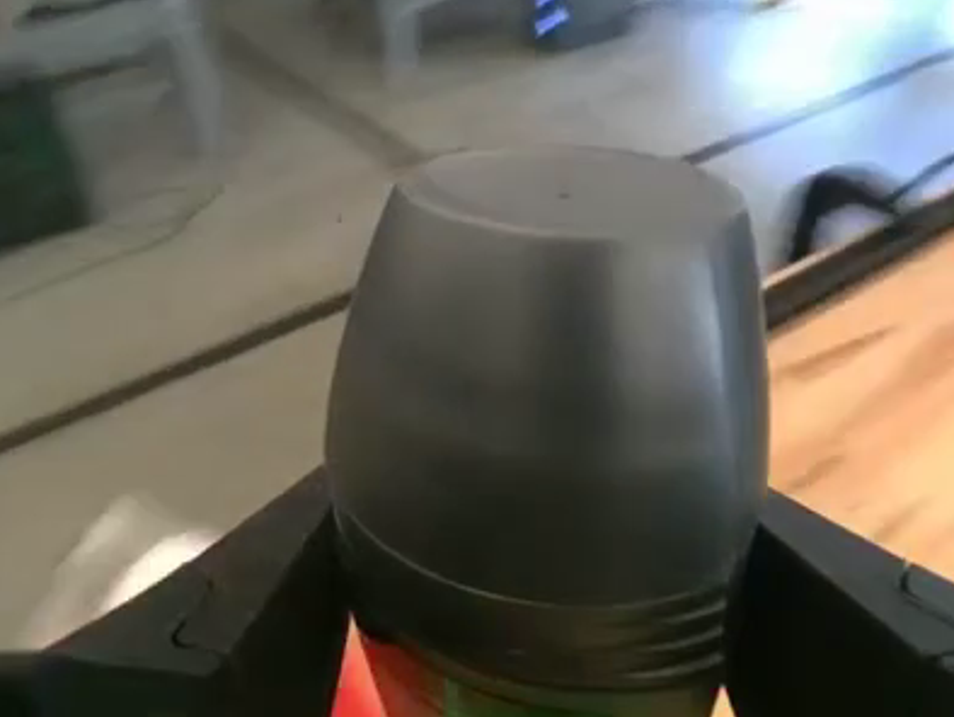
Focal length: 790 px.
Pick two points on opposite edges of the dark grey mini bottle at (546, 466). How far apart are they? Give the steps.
Real size ≈ 4.4 cm
Endpoints: (328, 466), (763, 466)
Size in pixels = 763 - 328 = 435 px
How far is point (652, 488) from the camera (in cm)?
7.1
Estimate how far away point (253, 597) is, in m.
0.07
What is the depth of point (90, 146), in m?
3.19
